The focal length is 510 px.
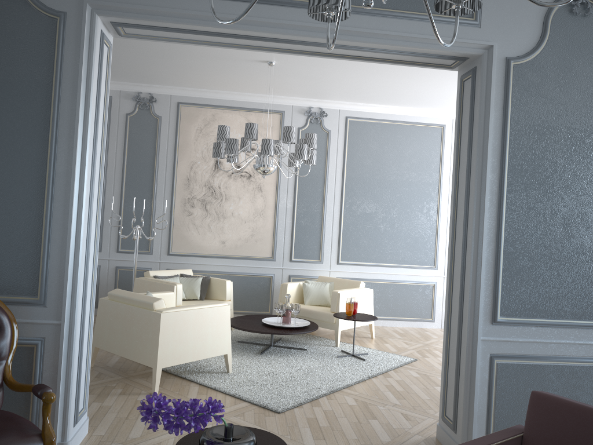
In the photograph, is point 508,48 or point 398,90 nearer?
point 508,48

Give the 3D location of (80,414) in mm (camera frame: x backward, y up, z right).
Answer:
(-2675, -1044, -1124)

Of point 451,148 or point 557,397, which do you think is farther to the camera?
point 451,148

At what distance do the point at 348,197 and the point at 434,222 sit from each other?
45.2 inches

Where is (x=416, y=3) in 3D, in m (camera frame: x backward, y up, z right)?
(-2.73, 1.12, 0.64)

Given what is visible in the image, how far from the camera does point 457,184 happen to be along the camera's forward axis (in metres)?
2.98

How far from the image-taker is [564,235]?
2.80 meters

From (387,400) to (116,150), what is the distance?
424 centimetres

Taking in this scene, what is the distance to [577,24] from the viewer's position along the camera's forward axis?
2.83 meters

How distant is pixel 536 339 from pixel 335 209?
12.3 ft

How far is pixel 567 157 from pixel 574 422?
4.97 ft

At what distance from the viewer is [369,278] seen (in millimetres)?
6401

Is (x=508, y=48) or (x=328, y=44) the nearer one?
(x=328, y=44)

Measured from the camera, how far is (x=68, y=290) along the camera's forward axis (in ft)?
8.24

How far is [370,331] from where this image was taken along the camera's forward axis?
567cm

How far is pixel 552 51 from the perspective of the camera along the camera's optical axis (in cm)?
281

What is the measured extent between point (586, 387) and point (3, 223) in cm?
315

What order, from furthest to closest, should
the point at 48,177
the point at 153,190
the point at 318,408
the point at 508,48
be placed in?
1. the point at 153,190
2. the point at 318,408
3. the point at 508,48
4. the point at 48,177

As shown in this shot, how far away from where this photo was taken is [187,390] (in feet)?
11.8

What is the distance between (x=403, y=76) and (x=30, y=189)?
3.75 metres

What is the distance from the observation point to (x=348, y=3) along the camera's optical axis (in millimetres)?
1369

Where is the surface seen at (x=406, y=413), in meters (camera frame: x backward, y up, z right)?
(-3.41, -1.33, 0.73)

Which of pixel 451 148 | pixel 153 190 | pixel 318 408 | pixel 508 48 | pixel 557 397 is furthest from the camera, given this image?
pixel 451 148
